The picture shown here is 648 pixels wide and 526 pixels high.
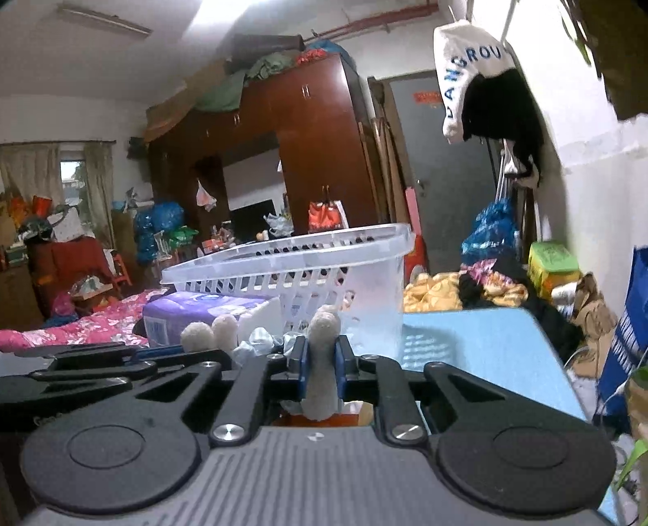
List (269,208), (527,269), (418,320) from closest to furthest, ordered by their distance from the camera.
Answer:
(418,320), (527,269), (269,208)

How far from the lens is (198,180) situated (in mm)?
3143

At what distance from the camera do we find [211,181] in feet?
10.89

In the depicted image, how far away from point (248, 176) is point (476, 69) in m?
2.83

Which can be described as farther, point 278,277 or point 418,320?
point 418,320

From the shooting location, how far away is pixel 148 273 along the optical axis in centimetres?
301.8

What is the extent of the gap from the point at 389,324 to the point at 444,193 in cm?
250.0

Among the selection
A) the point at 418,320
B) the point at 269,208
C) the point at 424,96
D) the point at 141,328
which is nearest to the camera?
the point at 418,320

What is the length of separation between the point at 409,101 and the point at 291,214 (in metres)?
1.50

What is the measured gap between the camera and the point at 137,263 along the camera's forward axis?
10.068 feet

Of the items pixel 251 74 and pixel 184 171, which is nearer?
pixel 251 74

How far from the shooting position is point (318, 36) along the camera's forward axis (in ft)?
8.45

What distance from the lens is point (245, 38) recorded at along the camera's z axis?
8.359ft

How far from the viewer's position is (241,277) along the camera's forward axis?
282 millimetres

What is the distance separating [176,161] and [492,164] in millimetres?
3327

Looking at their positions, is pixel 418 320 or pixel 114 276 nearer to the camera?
pixel 418 320

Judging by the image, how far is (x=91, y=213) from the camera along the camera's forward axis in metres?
2.82

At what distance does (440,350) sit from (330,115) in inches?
97.66

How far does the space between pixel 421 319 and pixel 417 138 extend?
246.2cm

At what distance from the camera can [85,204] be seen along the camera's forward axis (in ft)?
9.02

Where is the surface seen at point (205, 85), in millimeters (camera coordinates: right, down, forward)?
(-1308, -1990, 2768)

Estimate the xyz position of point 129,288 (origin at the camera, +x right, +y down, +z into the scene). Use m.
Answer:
(-2.250, 0.287, 2.997)

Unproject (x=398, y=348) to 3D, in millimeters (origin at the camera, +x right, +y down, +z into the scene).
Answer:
(76, 87, 295)
